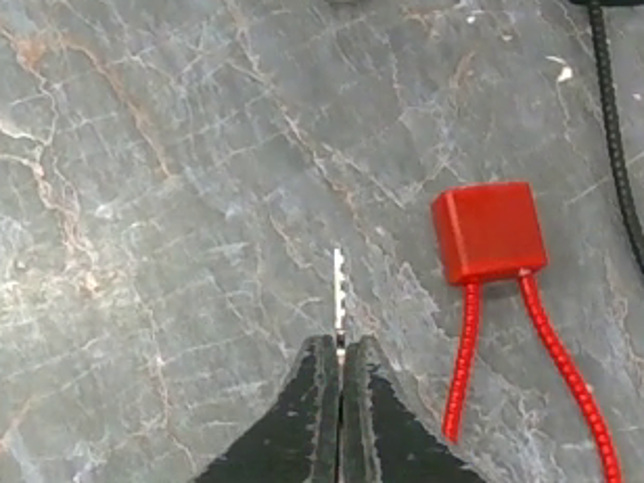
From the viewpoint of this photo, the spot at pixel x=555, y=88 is 34.6 cm away.
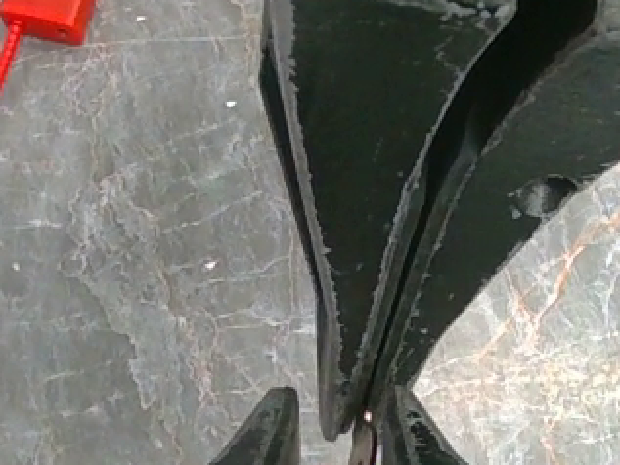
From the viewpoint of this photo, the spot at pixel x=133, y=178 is 35.0 cm away.
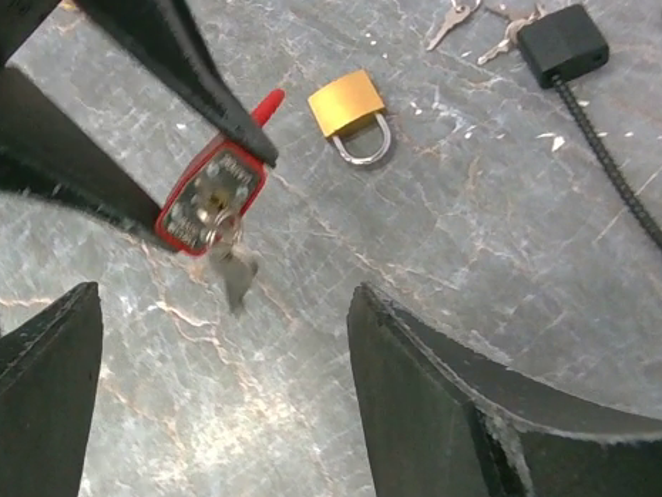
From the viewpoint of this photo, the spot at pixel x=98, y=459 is 31.4 cm away.
